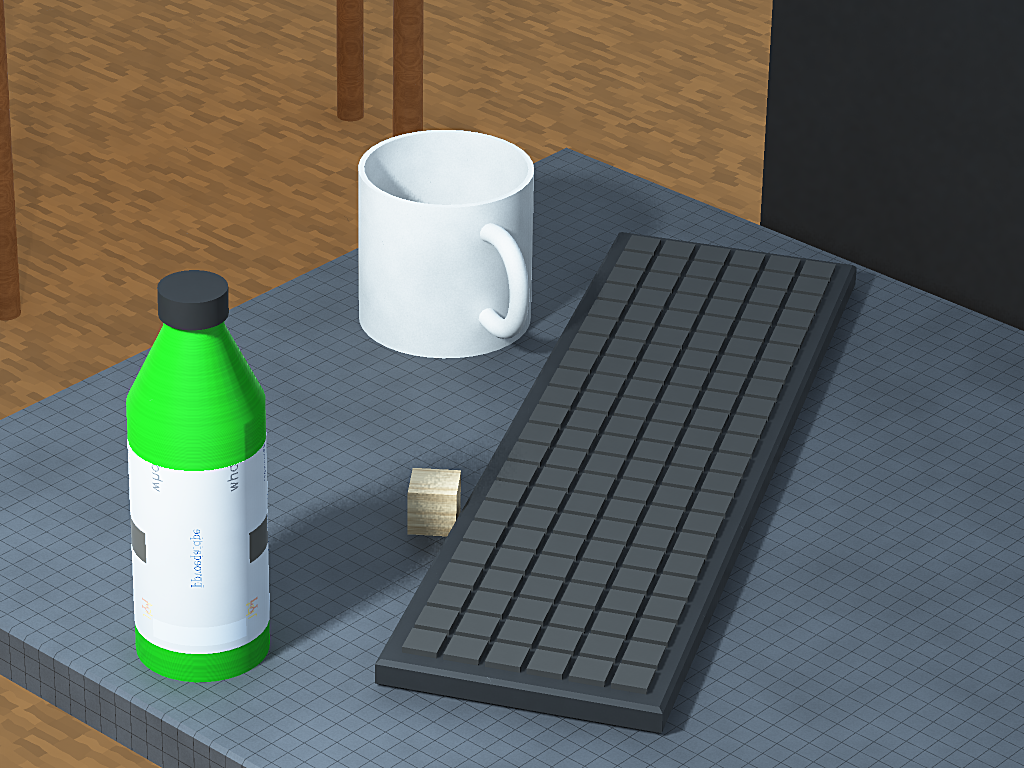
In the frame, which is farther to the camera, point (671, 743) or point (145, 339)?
point (145, 339)

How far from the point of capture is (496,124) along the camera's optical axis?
3.84m

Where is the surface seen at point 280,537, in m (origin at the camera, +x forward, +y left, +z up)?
(1.737, 0.109, -0.072)

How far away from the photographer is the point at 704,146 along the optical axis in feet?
12.47

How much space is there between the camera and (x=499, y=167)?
1921 millimetres

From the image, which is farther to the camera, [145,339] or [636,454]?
[145,339]

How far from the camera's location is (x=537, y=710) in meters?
1.61

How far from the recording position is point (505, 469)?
1.76 metres

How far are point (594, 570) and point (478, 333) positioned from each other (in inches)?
9.33

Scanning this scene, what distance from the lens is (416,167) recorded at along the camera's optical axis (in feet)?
6.33

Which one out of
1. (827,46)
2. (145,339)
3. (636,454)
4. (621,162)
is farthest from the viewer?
(621,162)

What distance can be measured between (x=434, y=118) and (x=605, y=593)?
7.245 ft

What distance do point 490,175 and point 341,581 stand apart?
307mm

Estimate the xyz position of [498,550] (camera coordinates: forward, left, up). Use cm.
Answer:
(170.4, 0.6, -7.7)

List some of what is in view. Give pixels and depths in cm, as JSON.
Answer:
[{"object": "block", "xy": [433, 501], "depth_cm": 173.1}, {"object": "mug", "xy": [445, 252], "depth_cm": 186.0}]

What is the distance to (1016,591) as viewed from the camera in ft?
5.60

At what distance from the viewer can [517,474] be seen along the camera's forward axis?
1.76 meters

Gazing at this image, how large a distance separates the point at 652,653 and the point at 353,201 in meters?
2.08
